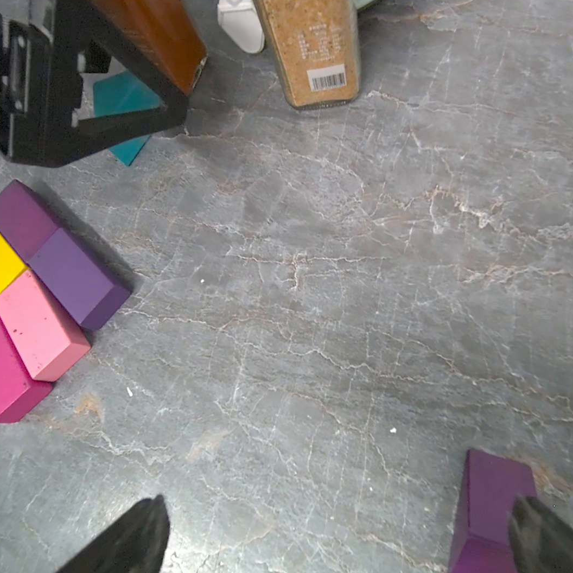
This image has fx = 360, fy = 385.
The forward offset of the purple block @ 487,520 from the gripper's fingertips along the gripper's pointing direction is 1.3 inches.
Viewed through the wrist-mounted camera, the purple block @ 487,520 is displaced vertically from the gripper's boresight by 1.9 inches down.
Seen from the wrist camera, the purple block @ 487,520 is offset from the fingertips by 2.3 inches right.
